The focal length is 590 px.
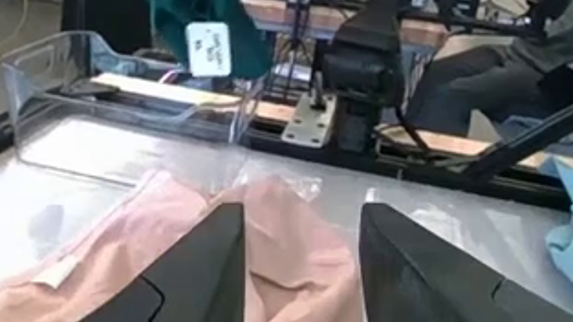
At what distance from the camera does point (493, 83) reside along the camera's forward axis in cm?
217.6

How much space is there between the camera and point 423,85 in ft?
7.427

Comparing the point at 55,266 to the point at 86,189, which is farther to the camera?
the point at 86,189

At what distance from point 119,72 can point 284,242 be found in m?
0.436

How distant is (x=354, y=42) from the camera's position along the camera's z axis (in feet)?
2.102

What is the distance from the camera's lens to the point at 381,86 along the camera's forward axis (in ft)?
2.141

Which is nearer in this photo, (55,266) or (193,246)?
(193,246)

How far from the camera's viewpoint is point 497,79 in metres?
2.173

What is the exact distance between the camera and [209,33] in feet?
1.759

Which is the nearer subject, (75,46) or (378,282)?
(378,282)

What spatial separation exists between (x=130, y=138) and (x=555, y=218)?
0.485 m

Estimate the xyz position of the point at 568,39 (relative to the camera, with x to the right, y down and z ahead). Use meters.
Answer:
(0.942, -0.410, 2.012)

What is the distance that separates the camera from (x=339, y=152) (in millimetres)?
707

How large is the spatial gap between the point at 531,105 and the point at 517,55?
0.628ft

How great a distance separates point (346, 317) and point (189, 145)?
34.3 cm

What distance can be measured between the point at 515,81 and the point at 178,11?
1.878 meters

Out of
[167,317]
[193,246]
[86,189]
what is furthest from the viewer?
[86,189]

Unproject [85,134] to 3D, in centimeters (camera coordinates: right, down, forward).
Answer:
(-24.1, -3.2, 69.6)

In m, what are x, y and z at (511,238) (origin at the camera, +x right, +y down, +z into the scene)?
(0.221, 0.076, 0.602)

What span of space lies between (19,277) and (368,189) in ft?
1.218

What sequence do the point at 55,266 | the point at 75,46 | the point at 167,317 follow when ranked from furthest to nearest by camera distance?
the point at 75,46, the point at 55,266, the point at 167,317

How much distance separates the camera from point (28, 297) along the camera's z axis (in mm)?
423

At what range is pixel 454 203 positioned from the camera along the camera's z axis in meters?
0.658
